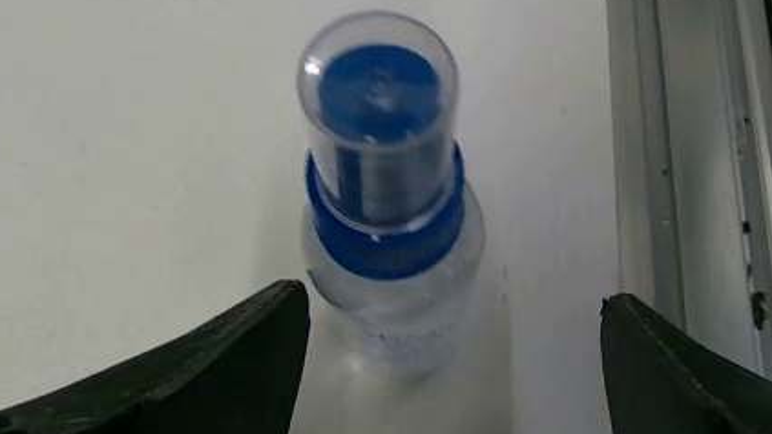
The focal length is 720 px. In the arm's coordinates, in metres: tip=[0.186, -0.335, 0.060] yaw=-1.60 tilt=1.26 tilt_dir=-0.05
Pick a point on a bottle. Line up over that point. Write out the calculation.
Bottle: pixel (393, 225)
Going straight down, the gripper lands at: (450, 307)
Gap right in the picture ≈ -0.009 m
Gap up in the picture ≈ -0.005 m, after correcting for the viewing angle (in raw pixels, the point is above the landing spot)
Picture right, in the arm's axes = (cos(yaw), sin(yaw)) = (cos(-1.60), sin(-1.60)) = (-0.029, -1.000)
Picture up, in the arm's axes = (-sin(yaw), cos(yaw)) = (1.000, -0.029)
Move = gap right · picture right + gap up · picture up = -0.009 · (-0.029, -1.000) + (-0.005) · (1.000, -0.029) = (-0.005, 0.009) m
New position = tip + move = (0.186, -0.335) + (-0.005, 0.009) = (0.181, -0.326) m
Distance to move = √((-0.005)² + 0.009²) = 0.010 m
Lined up to begin with (within 0.02 m)? 0.010 < 0.02, so yes
